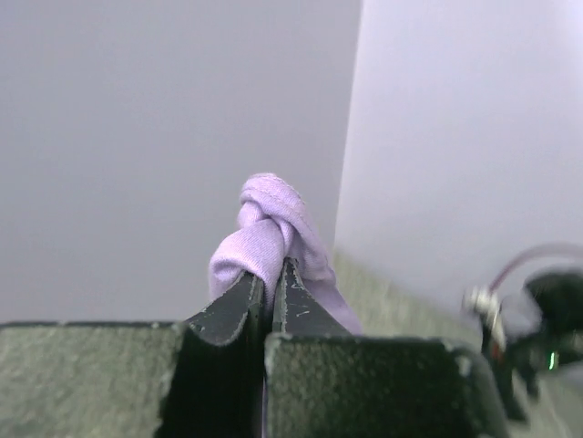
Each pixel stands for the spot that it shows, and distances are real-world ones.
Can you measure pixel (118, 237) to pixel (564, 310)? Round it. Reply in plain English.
A straight line from pixel (118, 237) to pixel (564, 310) would be 0.65 meters long.
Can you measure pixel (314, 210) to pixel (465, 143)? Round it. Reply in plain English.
A straight line from pixel (314, 210) to pixel (465, 143) would be 0.41 meters long.
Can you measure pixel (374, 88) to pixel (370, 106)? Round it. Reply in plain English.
A straight line from pixel (374, 88) to pixel (370, 106) would be 0.04 meters long.
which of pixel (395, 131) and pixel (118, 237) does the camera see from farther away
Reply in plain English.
Comparing pixel (395, 131) with pixel (118, 237), the object at greater depth is pixel (395, 131).
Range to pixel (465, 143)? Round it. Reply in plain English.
The distance from the camera to pixel (465, 143) is 0.75 meters.
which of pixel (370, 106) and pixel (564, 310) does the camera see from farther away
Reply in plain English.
Between pixel (370, 106) and pixel (564, 310), the greater distance from the camera belongs to pixel (370, 106).
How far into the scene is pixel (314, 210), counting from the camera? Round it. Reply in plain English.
Measured from the camera, pixel (314, 210) is 0.99 meters away.
